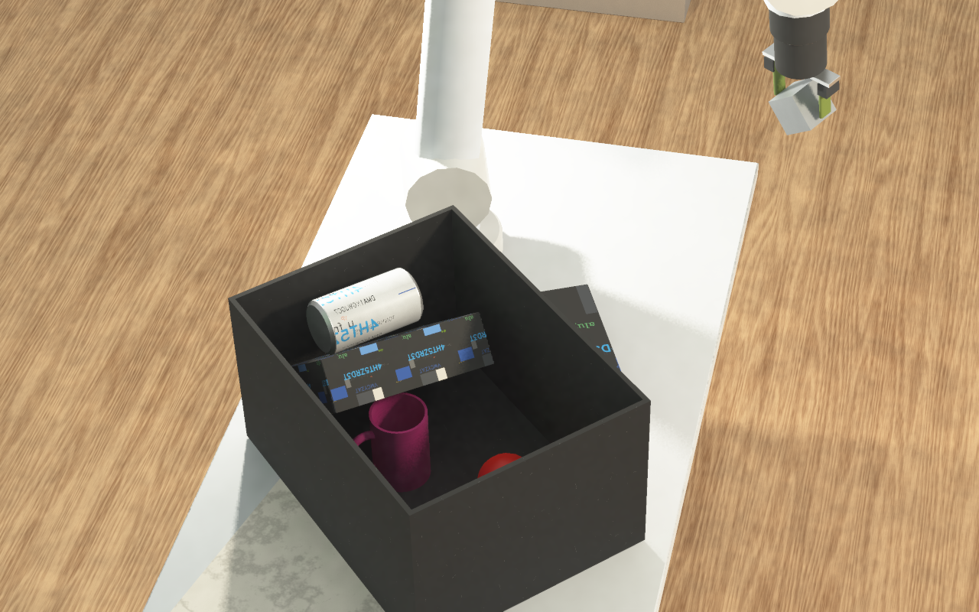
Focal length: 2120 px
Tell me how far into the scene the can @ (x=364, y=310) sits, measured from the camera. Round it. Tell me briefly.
The can @ (x=364, y=310) sits 2.4 m from the camera.
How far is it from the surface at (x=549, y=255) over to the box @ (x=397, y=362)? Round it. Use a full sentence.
Measured in 3D, the distance from the surface at (x=549, y=255) to the box @ (x=397, y=362) is 0.5 m.
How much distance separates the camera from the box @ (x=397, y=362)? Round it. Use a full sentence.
The range from the camera to the box @ (x=397, y=362) is 2.4 m.
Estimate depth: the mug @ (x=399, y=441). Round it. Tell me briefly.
The mug @ (x=399, y=441) sits 2.4 m from the camera.
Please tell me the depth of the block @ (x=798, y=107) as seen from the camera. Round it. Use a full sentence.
The estimated depth of the block @ (x=798, y=107) from the camera is 2.7 m.
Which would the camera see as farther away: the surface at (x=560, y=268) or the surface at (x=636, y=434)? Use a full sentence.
Of the surface at (x=560, y=268) and the surface at (x=636, y=434), the one sitting further away is the surface at (x=560, y=268).
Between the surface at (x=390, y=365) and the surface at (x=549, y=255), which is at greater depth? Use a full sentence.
Out of the surface at (x=390, y=365) and the surface at (x=549, y=255), the one further from the camera is the surface at (x=549, y=255).
